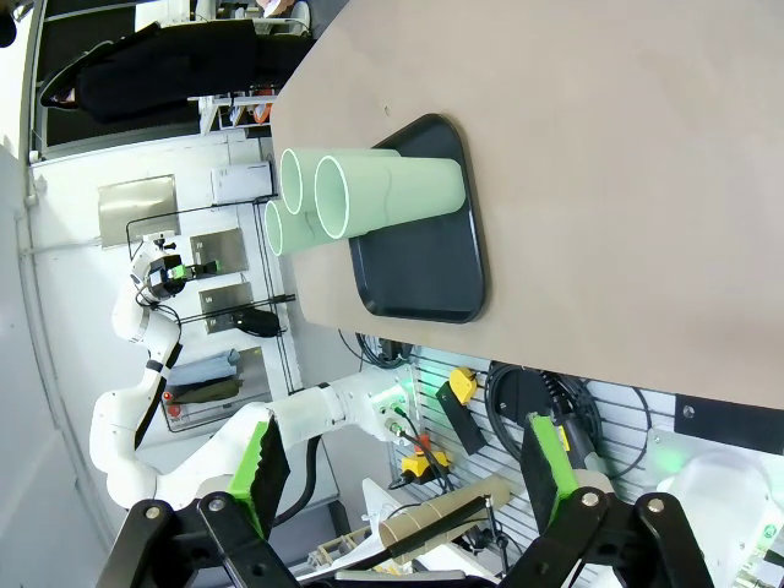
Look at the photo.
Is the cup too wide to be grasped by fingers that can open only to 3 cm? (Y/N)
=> Y.
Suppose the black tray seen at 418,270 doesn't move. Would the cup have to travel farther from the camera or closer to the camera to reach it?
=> Farther.
